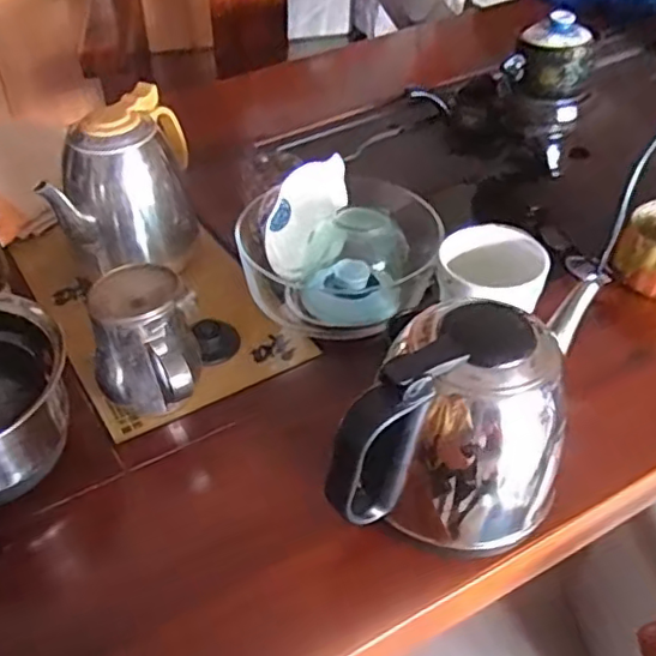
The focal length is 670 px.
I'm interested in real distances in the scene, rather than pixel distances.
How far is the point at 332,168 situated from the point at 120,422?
29.1 cm

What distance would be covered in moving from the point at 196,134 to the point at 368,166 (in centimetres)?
38.0

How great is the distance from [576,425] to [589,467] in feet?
0.150

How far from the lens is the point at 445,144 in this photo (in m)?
0.925

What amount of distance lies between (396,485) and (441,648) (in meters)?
0.722

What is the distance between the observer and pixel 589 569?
991mm

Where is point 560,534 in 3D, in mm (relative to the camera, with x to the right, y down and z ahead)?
(159, 144, 472)

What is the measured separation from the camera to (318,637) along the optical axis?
40.4 cm

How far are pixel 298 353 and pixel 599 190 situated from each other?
0.452 metres

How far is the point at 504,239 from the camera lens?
23.15 inches

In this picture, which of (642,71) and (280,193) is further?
(642,71)

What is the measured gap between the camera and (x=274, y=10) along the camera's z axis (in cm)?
186.4

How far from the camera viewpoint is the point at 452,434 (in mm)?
427

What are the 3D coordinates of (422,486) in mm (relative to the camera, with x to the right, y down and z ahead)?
(65, 112, 471)

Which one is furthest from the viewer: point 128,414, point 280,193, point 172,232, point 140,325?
point 172,232

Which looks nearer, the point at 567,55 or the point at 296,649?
the point at 296,649

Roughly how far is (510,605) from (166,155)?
813 millimetres

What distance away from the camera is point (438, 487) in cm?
47.4

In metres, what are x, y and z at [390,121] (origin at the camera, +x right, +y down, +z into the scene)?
(0.078, -0.271, 0.961)

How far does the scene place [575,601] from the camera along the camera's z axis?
992 mm

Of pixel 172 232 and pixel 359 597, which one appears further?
pixel 172 232

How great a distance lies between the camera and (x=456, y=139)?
91.2 cm

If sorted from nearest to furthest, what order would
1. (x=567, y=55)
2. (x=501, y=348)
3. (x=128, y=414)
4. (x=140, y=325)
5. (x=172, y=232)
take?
(x=501, y=348), (x=140, y=325), (x=128, y=414), (x=172, y=232), (x=567, y=55)
